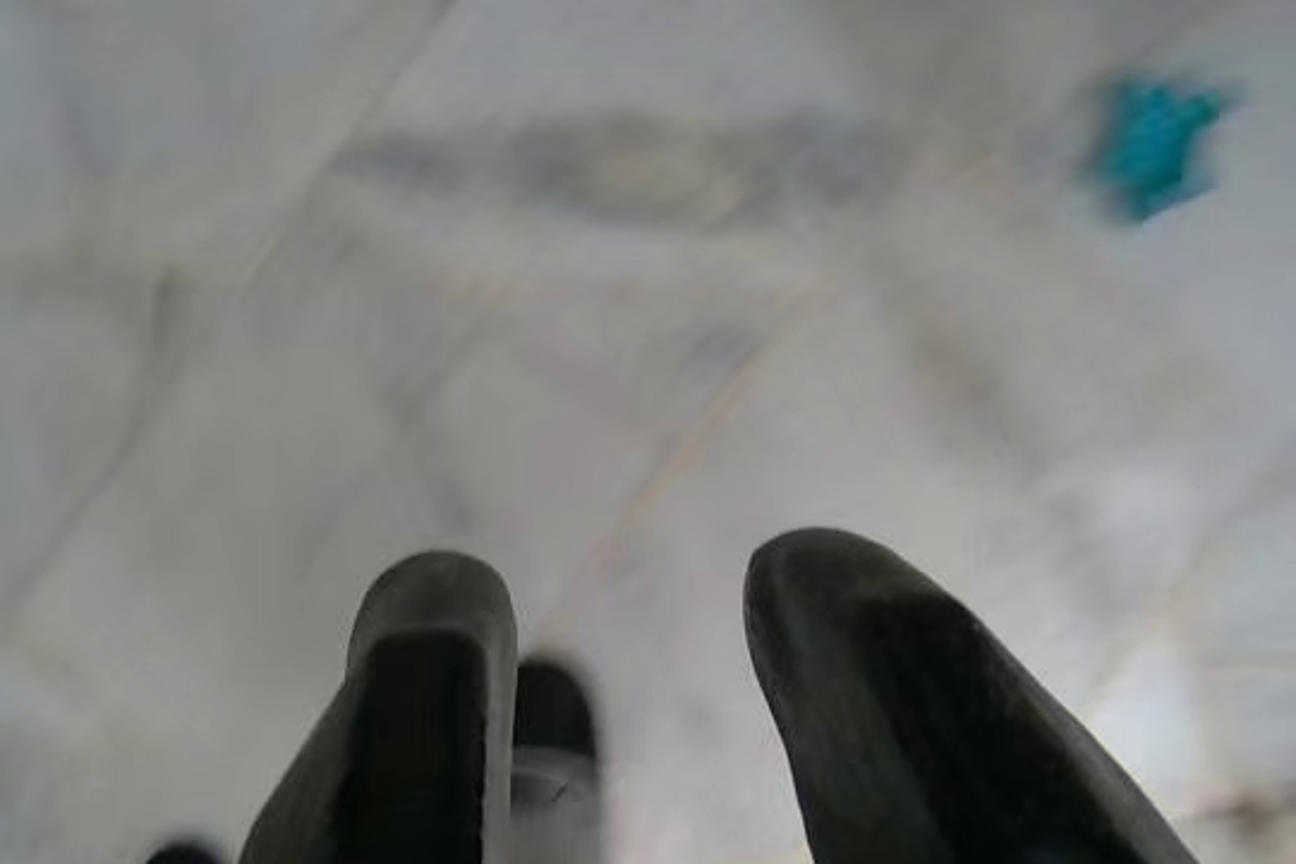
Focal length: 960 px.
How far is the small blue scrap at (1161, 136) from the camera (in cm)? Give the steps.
Actual span: about 9.2 cm
Opposite edges: (1140, 221), (1177, 79)
Span in pixels = sqrt((1177 - 1140)^2 + (221 - 79)^2) = 147 px
Distance = focal length * actual span / span in pixels = 960 * 9.2 / 147 = 60.1 cm
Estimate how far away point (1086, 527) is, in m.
0.62
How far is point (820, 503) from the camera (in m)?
0.63
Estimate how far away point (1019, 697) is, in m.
0.07
